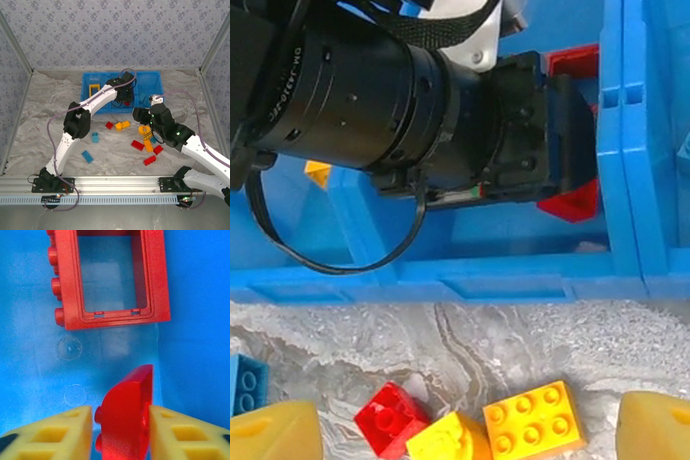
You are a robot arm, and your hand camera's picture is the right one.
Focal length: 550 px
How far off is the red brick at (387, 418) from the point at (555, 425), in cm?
10.3 centimetres

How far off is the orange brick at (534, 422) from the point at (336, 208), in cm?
15.8 centimetres

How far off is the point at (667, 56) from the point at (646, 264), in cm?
16.4 centimetres

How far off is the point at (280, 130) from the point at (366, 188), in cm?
13.2 centimetres

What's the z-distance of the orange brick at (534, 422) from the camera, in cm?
29.4 centimetres

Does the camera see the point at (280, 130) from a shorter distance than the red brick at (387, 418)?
yes

